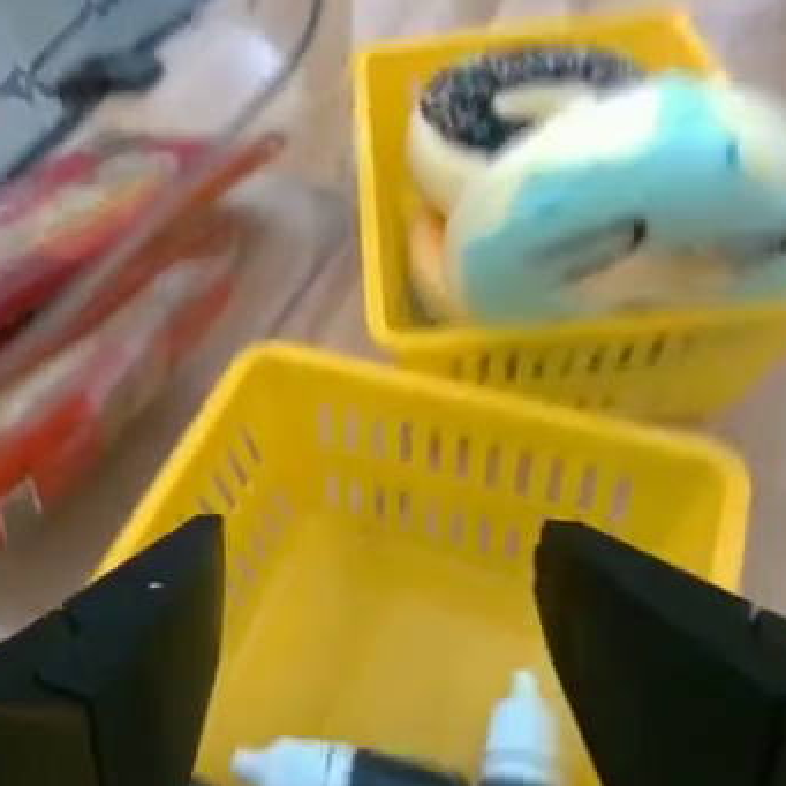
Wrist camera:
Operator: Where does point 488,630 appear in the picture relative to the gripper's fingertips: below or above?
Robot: Below
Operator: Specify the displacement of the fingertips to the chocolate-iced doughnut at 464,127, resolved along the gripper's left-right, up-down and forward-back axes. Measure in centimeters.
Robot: 3.5 centimetres right, 5.9 centimetres up and 13.2 centimetres forward
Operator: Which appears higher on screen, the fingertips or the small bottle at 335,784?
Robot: The fingertips
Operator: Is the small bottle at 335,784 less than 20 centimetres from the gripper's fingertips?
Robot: Yes
